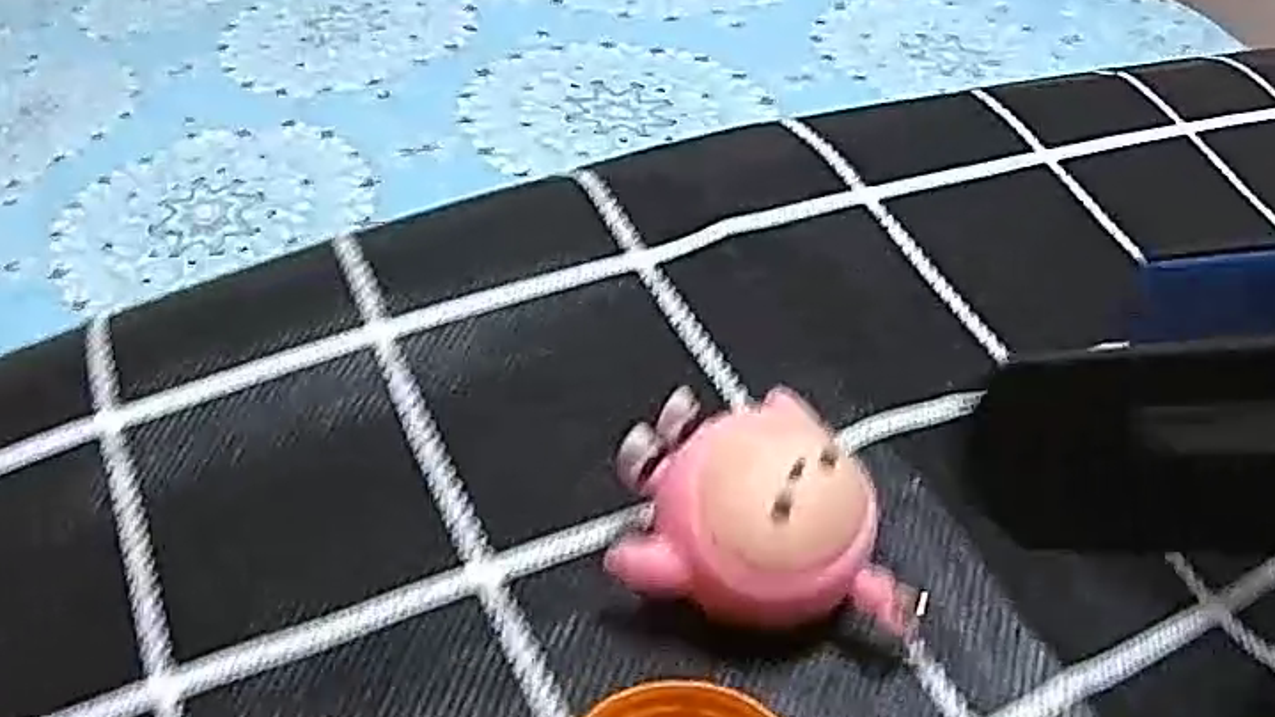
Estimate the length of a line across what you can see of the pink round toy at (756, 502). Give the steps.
Actual size ≈ 2.8 cm
Edge pixels: (755, 629), (758, 400)
Size in pixels = √((758 - 755)² + (629 - 400)²) = 229 px
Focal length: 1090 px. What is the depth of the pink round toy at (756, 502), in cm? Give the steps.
Distance = focal length × actual size / size in pixels = 1090 × 2.8 / 229 = 13.3 cm
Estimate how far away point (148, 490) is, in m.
0.146
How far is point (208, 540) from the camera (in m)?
0.141
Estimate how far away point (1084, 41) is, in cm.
86.7
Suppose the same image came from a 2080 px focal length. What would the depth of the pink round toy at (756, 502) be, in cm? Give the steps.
Distance = focal length × actual size / size in pixels = 2080 × 2.8 / 229 = 25.4 cm
